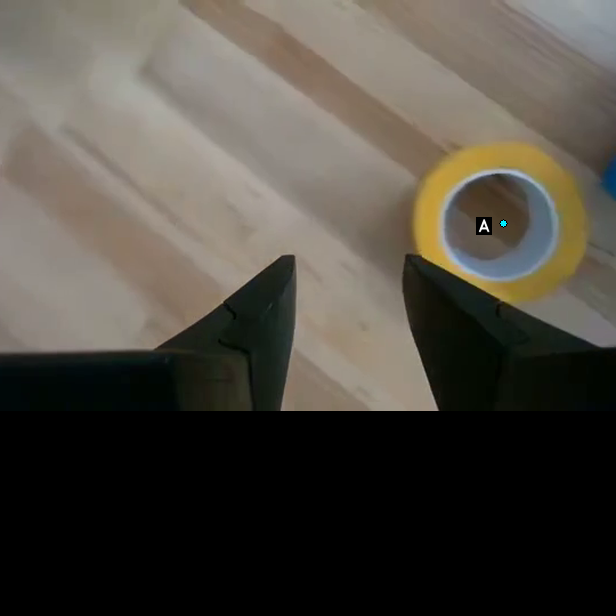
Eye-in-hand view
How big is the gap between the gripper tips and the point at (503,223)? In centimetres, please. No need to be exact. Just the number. 8
